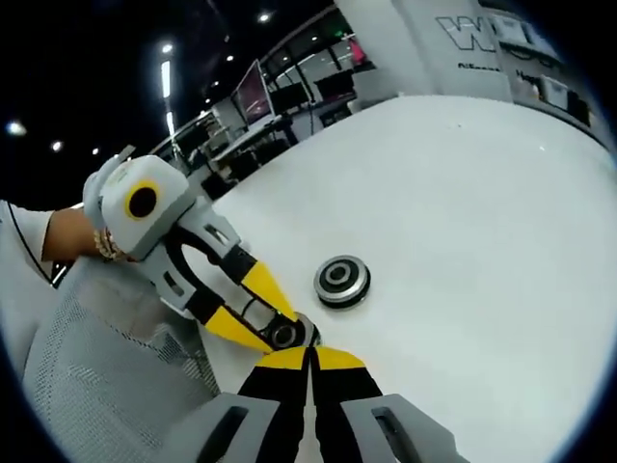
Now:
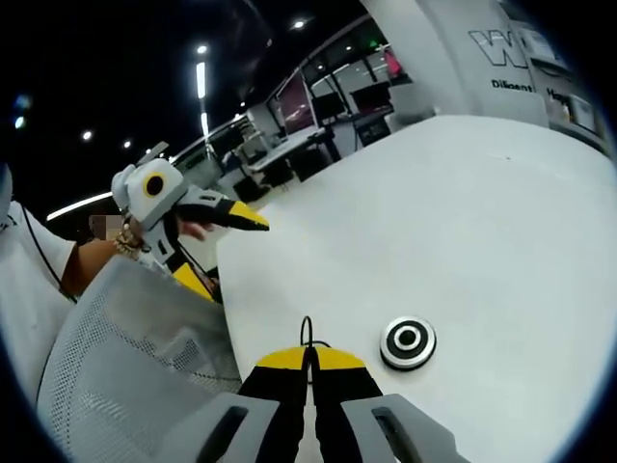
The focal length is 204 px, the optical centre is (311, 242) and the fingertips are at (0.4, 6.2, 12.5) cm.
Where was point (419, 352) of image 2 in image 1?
[350, 285]
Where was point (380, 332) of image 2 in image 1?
[315, 273]
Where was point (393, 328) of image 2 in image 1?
[326, 267]
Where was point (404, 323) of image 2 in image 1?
[336, 262]
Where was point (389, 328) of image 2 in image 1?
[323, 268]
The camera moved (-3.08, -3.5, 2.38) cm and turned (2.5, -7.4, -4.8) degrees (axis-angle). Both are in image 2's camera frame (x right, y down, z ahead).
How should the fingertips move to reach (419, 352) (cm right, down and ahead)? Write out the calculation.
Same point in image 1: (350, 285)
Lens distortion: too large to triangulate
Depth ≈ 10.9 cm
Right of the camera ≈ 7.3 cm
Down from the camera ≈ 7.4 cm
Offset = (right, down, depth) - fingertips = (7.3, 7.4, 10.9) - (0.4, 6.2, 12.5) = (6.9, 1.2, -1.6) cm
Between the fingers? no
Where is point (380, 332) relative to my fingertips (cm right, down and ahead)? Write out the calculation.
Same point in image 1: (315, 273)
Lens distortion: too large to triangulate
Depth ≈ 15.3 cm
Right of the camera ≈ 5.8 cm
Down from the camera ≈ 7.5 cm
Offset = (right, down, depth) - fingertips = (5.8, 7.5, 15.3) - (0.4, 6.2, 12.5) = (5.4, 1.3, 2.8) cm
Between the fingers? no
